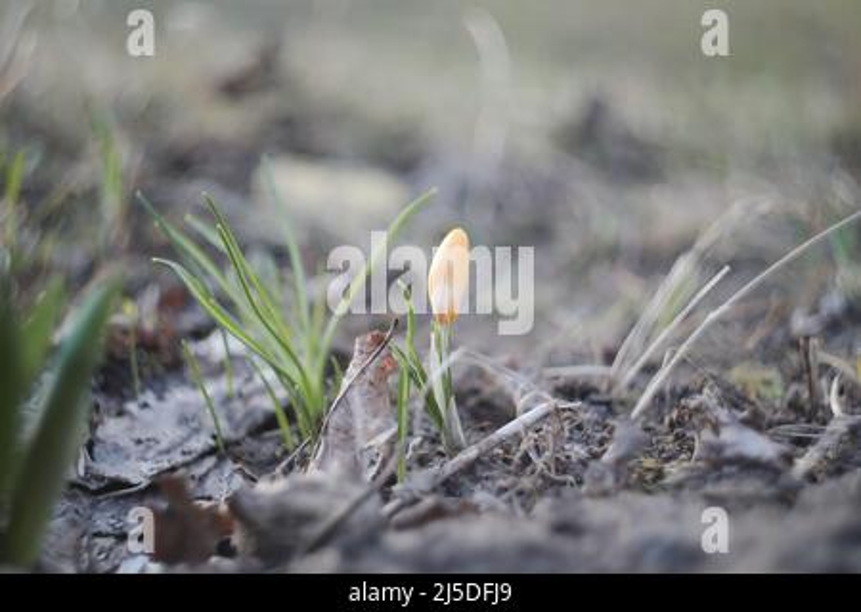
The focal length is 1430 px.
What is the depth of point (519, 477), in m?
0.448
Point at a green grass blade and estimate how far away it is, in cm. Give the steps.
Location: (370, 266)
Edges: (320, 343), (429, 190)
Size in pixels = √((429 − 320)² + (343 − 190)²) = 188 px
Actual size ≈ 6.3 cm
Depth = focal length × actual size / size in pixels = 1430 × 6.3 / 188 = 47.9 cm
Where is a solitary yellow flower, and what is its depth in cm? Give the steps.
Location: (448, 276)
Edges: (442, 324), (456, 228)
Size in pixels = √((456 − 442)² + (324 − 228)²) = 97 px
Actual size ≈ 3.0 cm
Depth = focal length × actual size / size in pixels = 1430 × 3.0 / 97 = 44.2 cm
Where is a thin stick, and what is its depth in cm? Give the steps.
Location: (485, 448)
Edges: (383, 511), (578, 402)
Size in pixels = √((578 − 383)² + (511 − 402)²) = 223 px
Actual size ≈ 7.0 cm
Depth = focal length × actual size / size in pixels = 1430 × 7.0 / 223 = 44.9 cm
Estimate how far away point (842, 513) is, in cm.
38.1
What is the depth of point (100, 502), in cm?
46.3
